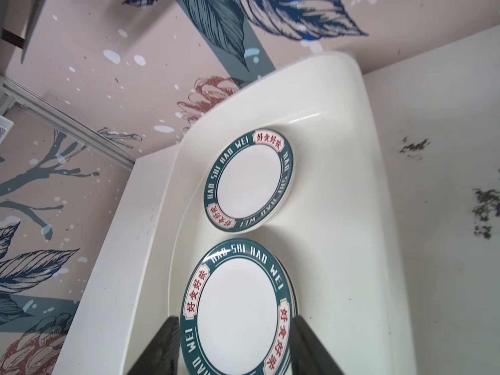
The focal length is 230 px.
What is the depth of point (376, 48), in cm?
33.4
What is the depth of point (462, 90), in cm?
26.0
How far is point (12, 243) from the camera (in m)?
0.601
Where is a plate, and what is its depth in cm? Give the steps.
Pixel: (247, 187)
Opposite edges: (217, 227), (281, 135)
Span in pixels = √((281 - 217)² + (227 - 135)²) = 112 px
Physical span ≈ 17.6 cm
Depth = focal length × physical span / span in pixels = 230 × 17.6 / 112 = 36.1 cm
